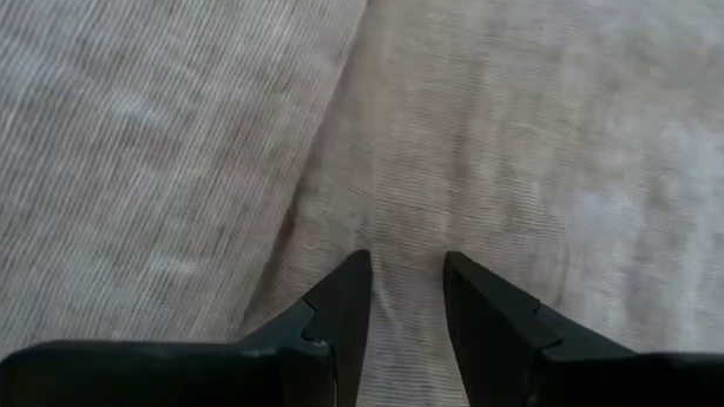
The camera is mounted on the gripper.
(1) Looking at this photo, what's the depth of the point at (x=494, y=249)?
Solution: 114 mm
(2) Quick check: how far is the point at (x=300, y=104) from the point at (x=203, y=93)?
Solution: 26 mm
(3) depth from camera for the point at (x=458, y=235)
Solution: 112 mm
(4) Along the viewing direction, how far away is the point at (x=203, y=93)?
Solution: 102 mm
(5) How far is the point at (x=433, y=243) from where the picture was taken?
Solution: 111 mm
